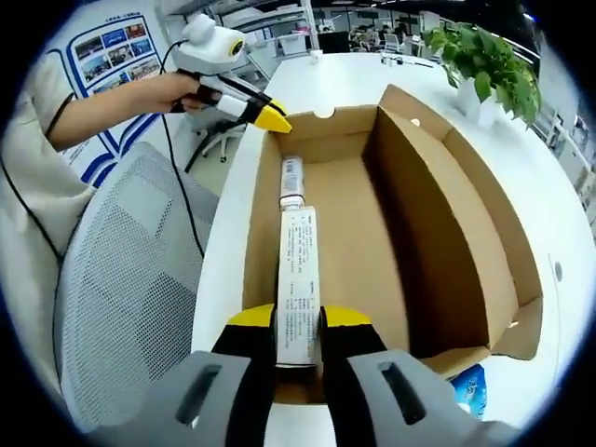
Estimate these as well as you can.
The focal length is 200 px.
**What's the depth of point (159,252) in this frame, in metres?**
0.217

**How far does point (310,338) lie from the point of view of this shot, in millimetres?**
97

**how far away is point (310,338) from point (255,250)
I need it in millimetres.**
74

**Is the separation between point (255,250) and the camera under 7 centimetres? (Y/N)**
N.

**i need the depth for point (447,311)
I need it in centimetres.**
11.1

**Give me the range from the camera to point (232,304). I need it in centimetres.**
19.9

